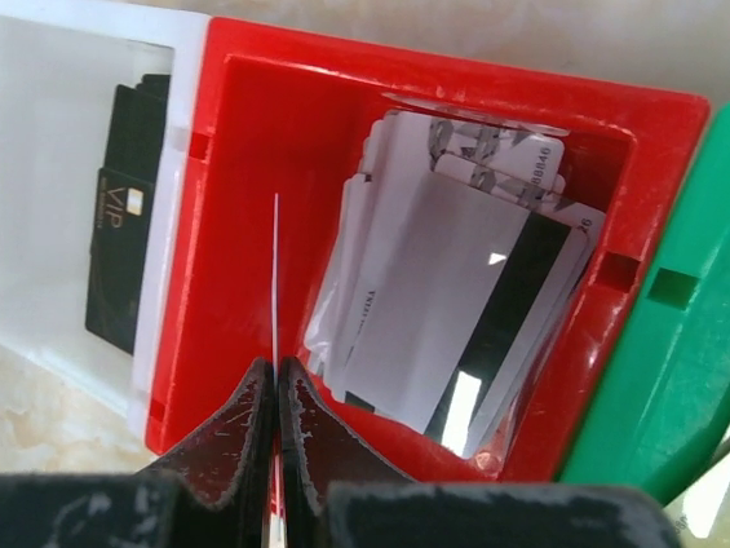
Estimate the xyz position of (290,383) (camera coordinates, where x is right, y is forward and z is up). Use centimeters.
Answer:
(-1.6, 11.8, -2.3)

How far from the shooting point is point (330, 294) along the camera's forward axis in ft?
0.729

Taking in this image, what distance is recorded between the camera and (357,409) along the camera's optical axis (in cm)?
22.8

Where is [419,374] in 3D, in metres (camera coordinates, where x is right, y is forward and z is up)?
(0.018, 0.199, -0.035)

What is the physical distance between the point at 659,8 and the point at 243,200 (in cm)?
13.6

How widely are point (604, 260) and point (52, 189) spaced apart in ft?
0.741

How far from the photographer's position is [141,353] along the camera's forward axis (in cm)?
18.0

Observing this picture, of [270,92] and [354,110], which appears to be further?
[354,110]

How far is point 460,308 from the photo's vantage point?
190mm

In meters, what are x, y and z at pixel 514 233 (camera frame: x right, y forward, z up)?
(0.045, 0.180, 0.012)

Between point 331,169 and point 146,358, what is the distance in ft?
0.311

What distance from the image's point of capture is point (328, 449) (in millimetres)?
85

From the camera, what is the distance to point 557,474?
130 millimetres

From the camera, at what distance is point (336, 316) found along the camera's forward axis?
0.216 metres

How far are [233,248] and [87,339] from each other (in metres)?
0.139

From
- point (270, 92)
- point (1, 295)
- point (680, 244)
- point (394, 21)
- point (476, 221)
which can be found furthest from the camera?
point (1, 295)

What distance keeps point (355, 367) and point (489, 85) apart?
0.384ft

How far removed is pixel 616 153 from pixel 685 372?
0.089m

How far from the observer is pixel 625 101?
0.114 meters

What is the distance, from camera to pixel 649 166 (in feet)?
0.374

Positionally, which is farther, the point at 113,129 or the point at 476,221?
the point at 113,129

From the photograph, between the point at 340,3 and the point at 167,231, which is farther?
the point at 340,3

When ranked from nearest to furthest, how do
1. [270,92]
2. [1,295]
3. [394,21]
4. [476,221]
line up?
[270,92] → [476,221] → [394,21] → [1,295]
